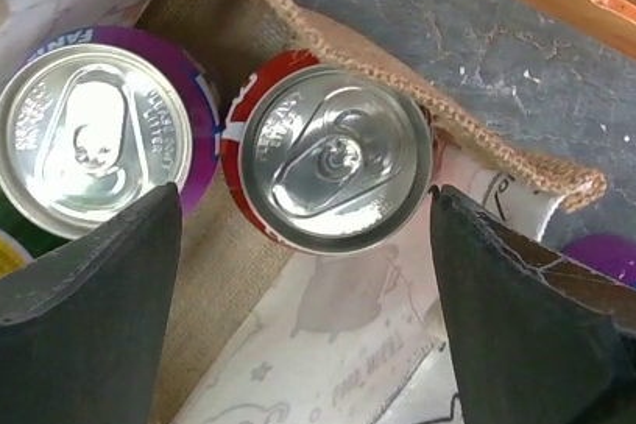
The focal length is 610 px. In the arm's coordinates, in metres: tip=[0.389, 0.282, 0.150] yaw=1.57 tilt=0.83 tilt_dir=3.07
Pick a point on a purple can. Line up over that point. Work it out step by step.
Purple can: pixel (95, 144)
Going straight down, the gripper lands at: (299, 195)
Offset right in the picture ≈ -0.054 m
Offset up in the picture ≈ 0.015 m
Picture right, in the arm's axes = (cos(yaw), sin(yaw)) = (cos(1.57), sin(1.57)) = (0.001, 1.000)
Picture up, in the arm's axes = (-sin(yaw), cos(yaw)) = (-1.000, 0.001)
Move = offset right · picture right + offset up · picture up = -0.054 · (0.001, 1.000) + 0.015 · (-1.000, 0.001) = (-0.015, -0.054) m
Target = tip + move = (0.389, 0.282) + (-0.015, -0.054) = (0.374, 0.228) m
Distance to move = √((-0.015)² + (-0.054)²) = 0.056 m
Lined up before the move (within 0.02 m)? 0.056 ≥ 0.02, so no
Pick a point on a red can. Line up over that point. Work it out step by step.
Red can: pixel (335, 159)
Going straight down, the gripper lands at: (299, 195)
Offset right in the picture ≈ 0.010 m
Offset up in the picture ≈ 0.010 m
Picture right, in the arm's axes = (cos(yaw), sin(yaw)) = (cos(1.57), sin(1.57)) = (0.001, 1.000)
Picture up, in the arm's axes = (-sin(yaw), cos(yaw)) = (-1.000, 0.001)
Move = offset right · picture right + offset up · picture up = 0.010 · (0.001, 1.000) + 0.010 · (-1.000, 0.001) = (-0.010, 0.010) m
Target = tip + move = (0.389, 0.282) + (-0.010, 0.010) = (0.379, 0.292) m
Distance to move = √((-0.010)² + 0.010²) = 0.014 m
Lined up before the move (within 0.02 m)? 0.014 < 0.02, so yes
